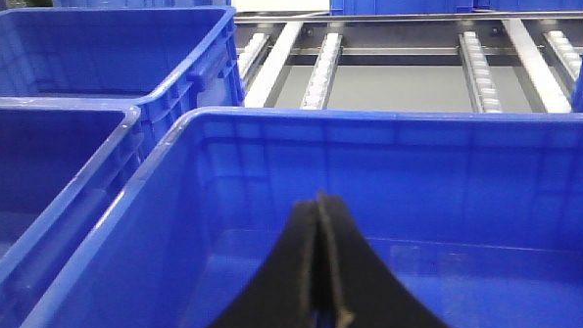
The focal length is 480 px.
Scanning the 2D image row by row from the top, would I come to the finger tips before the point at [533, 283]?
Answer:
Yes.
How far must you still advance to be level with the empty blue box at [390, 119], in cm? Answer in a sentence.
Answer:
The gripper's remaining advance to be level with the empty blue box at [390, 119] is 32.5 centimetres.
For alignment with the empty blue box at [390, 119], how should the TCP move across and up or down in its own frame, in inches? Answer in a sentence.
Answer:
It's 2.8 inches to the right and 4.1 inches down in the gripper's frame.
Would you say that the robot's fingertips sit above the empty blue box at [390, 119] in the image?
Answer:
No.
